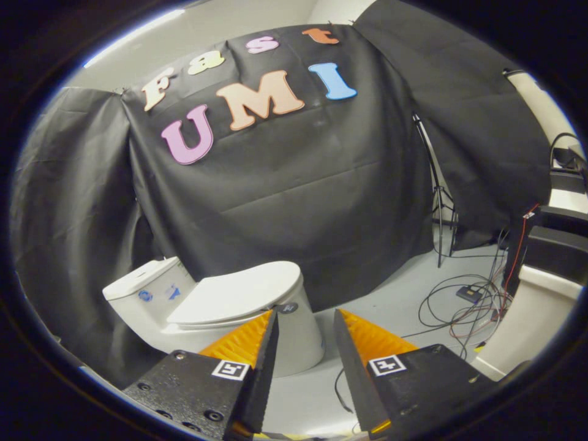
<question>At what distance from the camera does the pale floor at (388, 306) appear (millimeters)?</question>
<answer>708 mm.</answer>
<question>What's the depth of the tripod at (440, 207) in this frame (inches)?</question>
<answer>36.2 in.</answer>
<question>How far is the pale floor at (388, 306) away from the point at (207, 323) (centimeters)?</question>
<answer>72.0 cm.</answer>
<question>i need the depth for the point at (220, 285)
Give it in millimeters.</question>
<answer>610 mm.</answer>
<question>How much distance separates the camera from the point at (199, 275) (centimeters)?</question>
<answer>88.2 cm.</answer>
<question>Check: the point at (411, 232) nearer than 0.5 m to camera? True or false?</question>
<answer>False.</answer>
